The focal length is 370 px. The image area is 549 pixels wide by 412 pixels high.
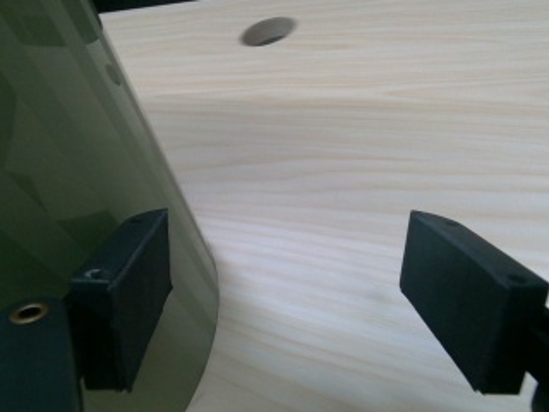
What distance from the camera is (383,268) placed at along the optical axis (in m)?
0.159

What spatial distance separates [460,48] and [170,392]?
0.824ft

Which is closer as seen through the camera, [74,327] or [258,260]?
[74,327]

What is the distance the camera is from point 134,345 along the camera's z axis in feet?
0.234

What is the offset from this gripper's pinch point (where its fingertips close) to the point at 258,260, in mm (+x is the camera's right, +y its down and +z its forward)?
(-9, 19, 63)

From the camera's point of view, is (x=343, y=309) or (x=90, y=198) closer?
(x=90, y=198)

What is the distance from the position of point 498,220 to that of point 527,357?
0.105 m

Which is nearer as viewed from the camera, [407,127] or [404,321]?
[404,321]

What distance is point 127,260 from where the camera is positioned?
7.0 centimetres

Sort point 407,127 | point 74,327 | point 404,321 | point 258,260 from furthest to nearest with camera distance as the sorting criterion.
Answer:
point 407,127 > point 258,260 > point 404,321 > point 74,327

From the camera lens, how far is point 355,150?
0.207m

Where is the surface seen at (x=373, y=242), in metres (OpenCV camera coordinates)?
(0.043, 0.016, 0.168)

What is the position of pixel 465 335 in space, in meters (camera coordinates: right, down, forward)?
(0.038, 0.026, 0.078)

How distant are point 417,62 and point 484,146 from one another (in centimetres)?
8.4

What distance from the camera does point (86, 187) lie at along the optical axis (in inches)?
3.03

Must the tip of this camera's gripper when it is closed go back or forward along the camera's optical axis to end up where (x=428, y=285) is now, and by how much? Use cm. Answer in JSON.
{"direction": "back", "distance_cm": 2.1}

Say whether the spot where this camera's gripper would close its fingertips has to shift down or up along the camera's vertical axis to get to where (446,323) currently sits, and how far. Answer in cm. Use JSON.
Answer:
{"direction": "down", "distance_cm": 1.9}

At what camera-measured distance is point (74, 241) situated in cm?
7.5

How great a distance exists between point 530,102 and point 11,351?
0.774 ft

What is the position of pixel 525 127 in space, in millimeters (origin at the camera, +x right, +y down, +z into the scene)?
(122, -38, 189)

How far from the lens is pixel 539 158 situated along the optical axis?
6.91 inches

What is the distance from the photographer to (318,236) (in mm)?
176

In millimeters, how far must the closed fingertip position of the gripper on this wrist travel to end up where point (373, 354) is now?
64

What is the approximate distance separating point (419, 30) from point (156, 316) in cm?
26.8

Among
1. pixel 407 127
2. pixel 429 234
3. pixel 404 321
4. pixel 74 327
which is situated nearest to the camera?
pixel 74 327

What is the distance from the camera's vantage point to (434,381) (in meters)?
0.129
